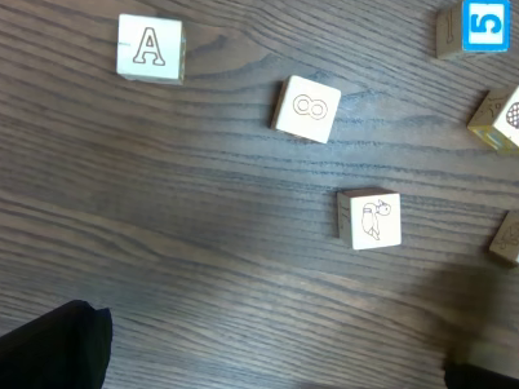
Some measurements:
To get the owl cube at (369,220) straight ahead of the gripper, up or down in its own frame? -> Down
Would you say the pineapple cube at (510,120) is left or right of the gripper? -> Right
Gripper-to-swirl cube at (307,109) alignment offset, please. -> Right 0.3 cm, up 0.6 cm
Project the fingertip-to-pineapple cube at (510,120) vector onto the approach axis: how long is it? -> 17.0 cm
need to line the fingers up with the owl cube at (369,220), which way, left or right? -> Right
